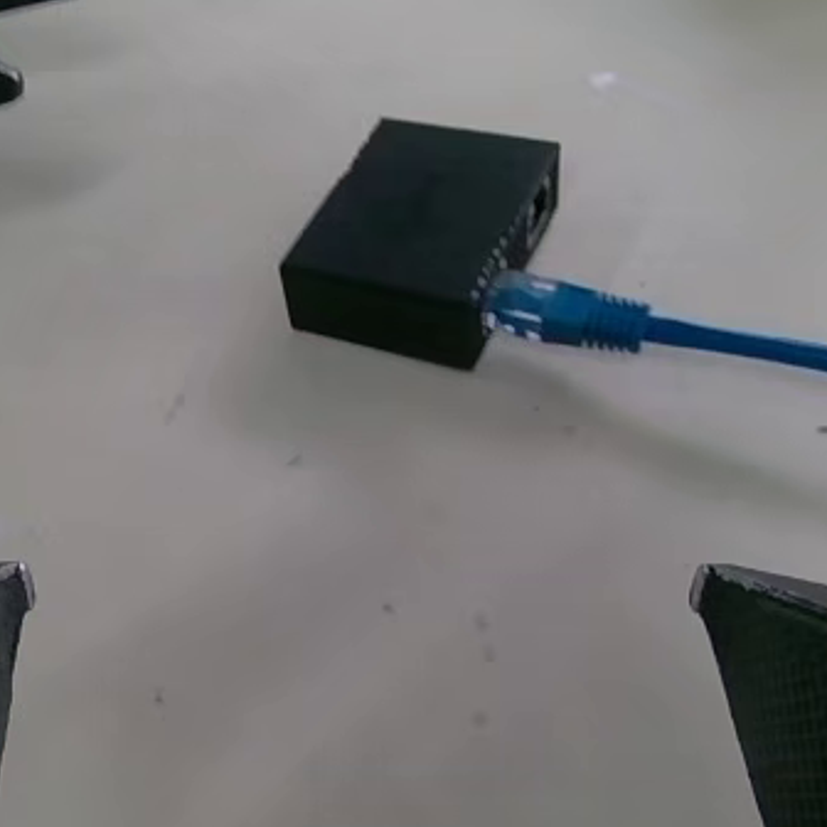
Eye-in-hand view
10 cm of clearance, enough for the small black box?
Yes.
